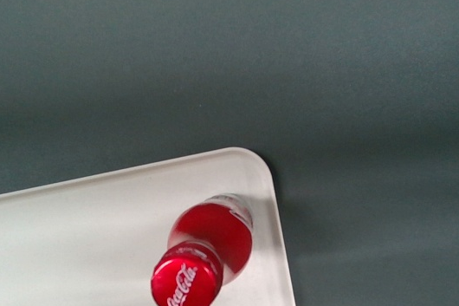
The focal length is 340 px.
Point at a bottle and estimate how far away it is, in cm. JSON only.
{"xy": [202, 268], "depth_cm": 13.1}
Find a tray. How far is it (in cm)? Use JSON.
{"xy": [50, 256], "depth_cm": 31.8}
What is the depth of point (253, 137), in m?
0.302
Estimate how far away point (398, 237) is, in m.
0.303
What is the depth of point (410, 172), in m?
0.298
